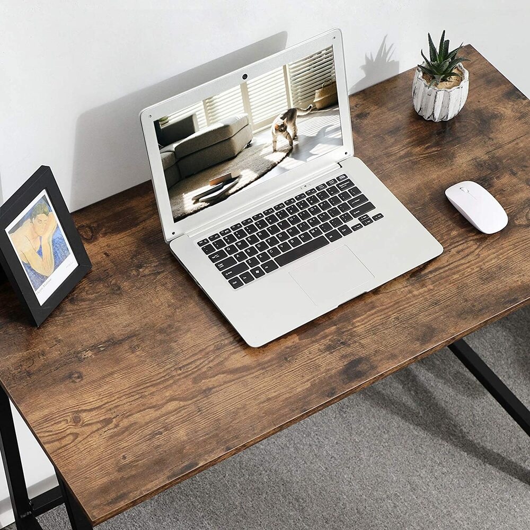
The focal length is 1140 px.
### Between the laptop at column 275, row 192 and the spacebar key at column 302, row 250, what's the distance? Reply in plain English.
~0.13 meters

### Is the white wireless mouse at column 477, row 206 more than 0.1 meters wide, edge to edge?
no

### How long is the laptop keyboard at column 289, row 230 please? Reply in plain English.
Roughly 0.26 meters.

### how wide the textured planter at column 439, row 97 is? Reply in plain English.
Roughly 0.09 meters.

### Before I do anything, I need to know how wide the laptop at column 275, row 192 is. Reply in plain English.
About 0.36 meters across.

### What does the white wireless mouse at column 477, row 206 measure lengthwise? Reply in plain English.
My estimate is 0.10 meters.

